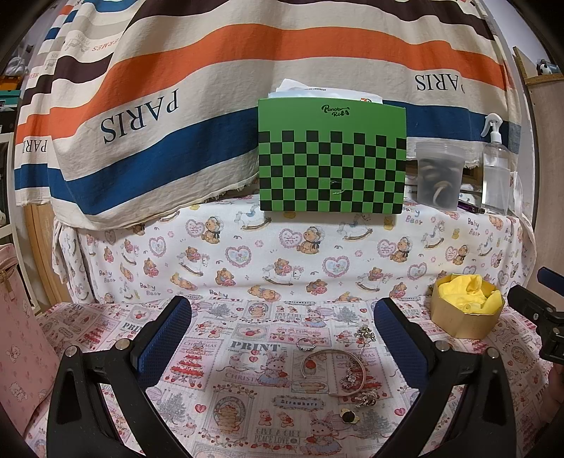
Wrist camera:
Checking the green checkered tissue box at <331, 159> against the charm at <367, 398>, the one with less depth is the charm.
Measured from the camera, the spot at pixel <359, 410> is 5.2 inches away.
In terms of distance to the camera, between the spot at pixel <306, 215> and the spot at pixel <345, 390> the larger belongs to the spot at pixel <306, 215>.
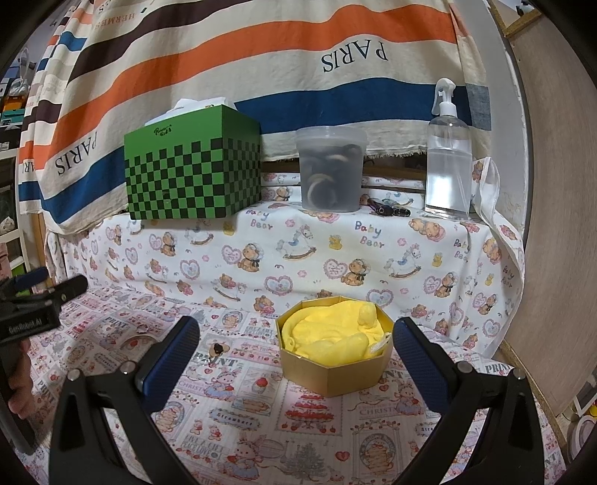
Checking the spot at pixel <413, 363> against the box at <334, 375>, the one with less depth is the spot at pixel <413, 363>.
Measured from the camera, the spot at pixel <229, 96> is 11.8 inches away.
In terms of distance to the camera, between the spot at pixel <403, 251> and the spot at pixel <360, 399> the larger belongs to the spot at pixel <403, 251>.
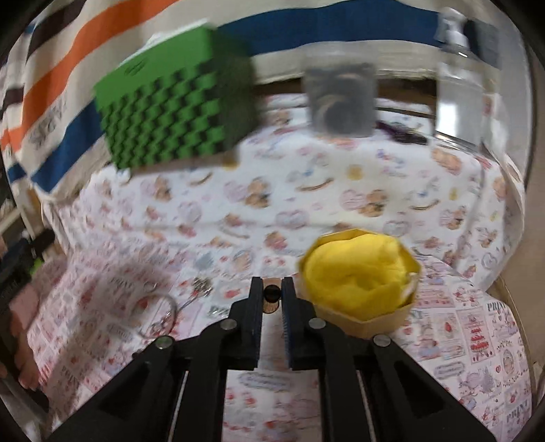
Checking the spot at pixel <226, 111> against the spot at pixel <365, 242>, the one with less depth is the spot at pixel <226, 111>.
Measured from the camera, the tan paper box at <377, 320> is 5.3 inches away.
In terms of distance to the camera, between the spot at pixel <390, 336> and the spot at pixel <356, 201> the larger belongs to the spot at pixel <356, 201>.
